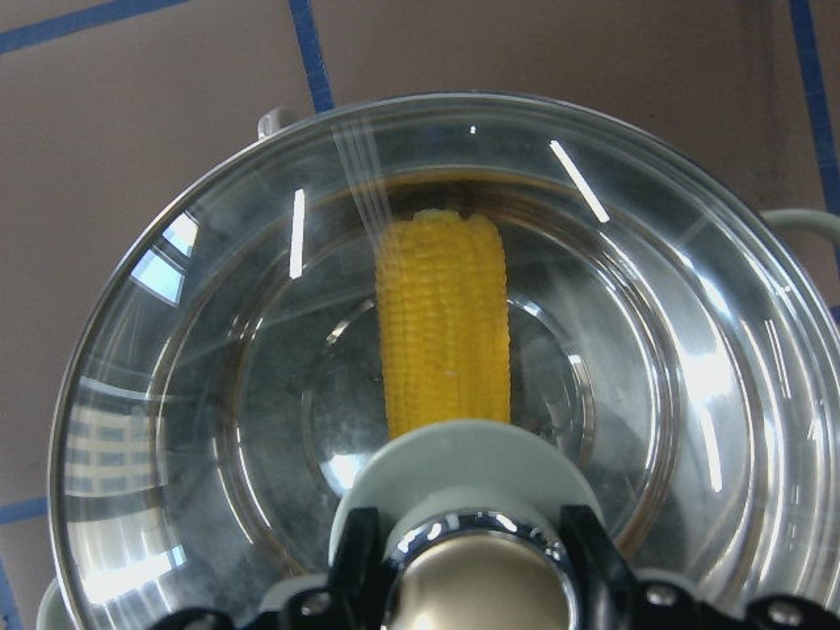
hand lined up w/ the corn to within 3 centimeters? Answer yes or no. no
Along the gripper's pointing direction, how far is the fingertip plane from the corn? 6.6 centimeters
